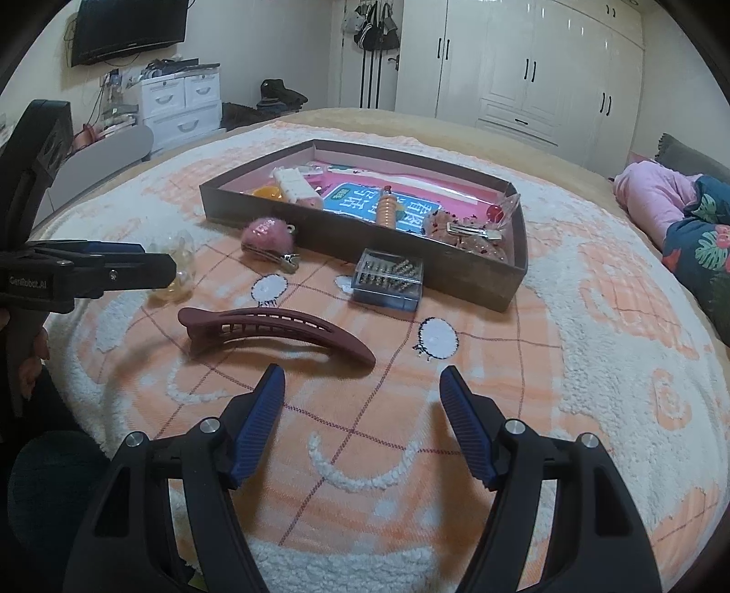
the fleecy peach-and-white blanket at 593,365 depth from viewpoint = 5.6 inches
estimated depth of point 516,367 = 5.7 inches
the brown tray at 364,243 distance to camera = 7.8 inches
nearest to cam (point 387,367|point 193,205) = point 387,367
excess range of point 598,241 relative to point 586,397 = 7.0 inches
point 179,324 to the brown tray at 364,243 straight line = 5.4 inches
